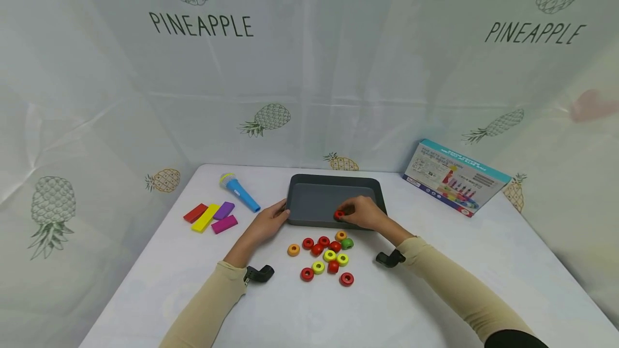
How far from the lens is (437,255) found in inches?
15.82

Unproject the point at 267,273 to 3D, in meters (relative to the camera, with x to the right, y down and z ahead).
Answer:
(-0.089, 0.235, 0.467)

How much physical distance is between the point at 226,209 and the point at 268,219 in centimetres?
16.0

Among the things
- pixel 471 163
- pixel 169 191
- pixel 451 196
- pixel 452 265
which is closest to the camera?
pixel 452 265

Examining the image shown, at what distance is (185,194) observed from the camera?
0.65 meters

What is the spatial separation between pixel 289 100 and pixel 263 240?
0.37m

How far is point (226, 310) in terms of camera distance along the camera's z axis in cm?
41.7

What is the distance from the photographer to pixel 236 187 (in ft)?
2.14

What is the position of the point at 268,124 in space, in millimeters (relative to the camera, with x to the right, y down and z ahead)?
(-112, -149, 603)

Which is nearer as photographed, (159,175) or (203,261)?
(203,261)

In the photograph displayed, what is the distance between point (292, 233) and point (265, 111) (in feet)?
1.16

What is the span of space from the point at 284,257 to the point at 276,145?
351mm

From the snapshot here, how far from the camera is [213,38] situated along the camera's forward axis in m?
0.42

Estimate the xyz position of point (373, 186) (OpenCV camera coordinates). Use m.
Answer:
(0.203, 0.045, 0.695)

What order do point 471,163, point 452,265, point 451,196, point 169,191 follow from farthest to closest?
1. point 169,191
2. point 451,196
3. point 471,163
4. point 452,265

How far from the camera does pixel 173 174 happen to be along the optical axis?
2.326 ft

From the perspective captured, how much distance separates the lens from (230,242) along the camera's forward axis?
0.55 m

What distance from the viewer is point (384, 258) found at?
483mm

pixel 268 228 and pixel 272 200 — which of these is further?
pixel 272 200

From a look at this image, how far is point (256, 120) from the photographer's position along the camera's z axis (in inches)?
23.16

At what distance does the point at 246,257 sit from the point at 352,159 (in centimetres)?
44.5

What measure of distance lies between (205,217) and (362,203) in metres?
0.41
